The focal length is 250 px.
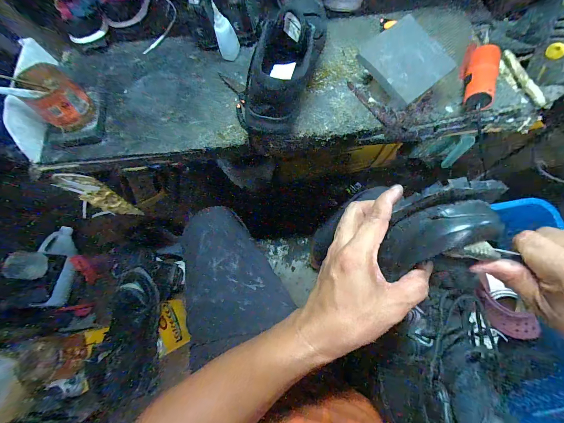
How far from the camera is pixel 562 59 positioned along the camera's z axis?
0.427 m

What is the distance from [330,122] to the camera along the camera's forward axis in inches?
17.69

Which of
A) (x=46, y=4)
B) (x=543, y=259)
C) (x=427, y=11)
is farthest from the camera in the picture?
(x=427, y=11)

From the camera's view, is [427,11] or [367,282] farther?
[427,11]

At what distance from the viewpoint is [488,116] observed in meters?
0.448

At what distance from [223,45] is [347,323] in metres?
0.506

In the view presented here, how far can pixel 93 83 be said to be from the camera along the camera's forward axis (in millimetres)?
461

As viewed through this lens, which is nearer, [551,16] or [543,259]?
[543,259]

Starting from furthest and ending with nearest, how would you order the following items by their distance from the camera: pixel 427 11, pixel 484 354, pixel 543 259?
pixel 427 11
pixel 484 354
pixel 543 259

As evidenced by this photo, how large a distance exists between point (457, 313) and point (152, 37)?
0.695m

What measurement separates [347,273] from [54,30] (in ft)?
2.175

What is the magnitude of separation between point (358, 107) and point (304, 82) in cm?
11.3

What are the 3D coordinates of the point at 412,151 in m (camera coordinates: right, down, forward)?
(0.248, -0.114, 0.474)

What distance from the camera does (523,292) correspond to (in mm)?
208

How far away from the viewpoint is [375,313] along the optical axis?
0.682 feet

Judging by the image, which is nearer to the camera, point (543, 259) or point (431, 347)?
point (543, 259)

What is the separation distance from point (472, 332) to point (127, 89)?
0.656 metres

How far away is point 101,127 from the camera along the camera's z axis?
453 millimetres

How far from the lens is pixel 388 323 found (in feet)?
0.687

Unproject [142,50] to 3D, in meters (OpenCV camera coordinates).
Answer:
(-0.290, -0.335, 0.519)

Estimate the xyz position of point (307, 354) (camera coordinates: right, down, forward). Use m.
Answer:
(0.022, 0.125, 0.218)

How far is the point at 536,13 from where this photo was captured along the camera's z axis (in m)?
0.443

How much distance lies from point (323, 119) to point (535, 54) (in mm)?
418
